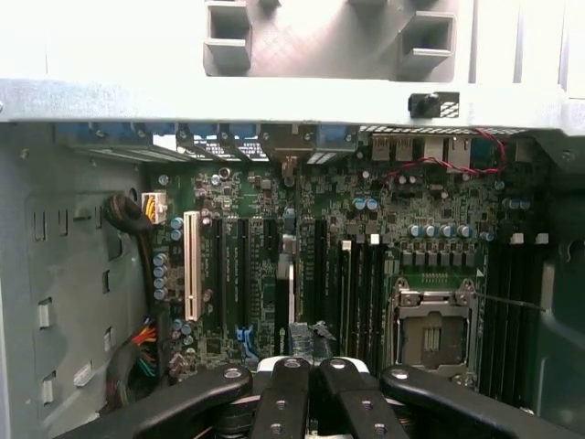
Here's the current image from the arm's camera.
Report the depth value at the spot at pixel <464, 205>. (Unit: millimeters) 292 millimeters
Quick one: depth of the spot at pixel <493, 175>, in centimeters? 29.0 centimeters
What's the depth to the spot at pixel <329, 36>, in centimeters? 29.2 centimeters
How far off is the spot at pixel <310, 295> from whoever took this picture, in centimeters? 29.4 centimeters
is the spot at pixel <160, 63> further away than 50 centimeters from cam no
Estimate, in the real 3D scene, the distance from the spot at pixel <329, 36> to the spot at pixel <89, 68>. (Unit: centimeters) 19.7 centimeters
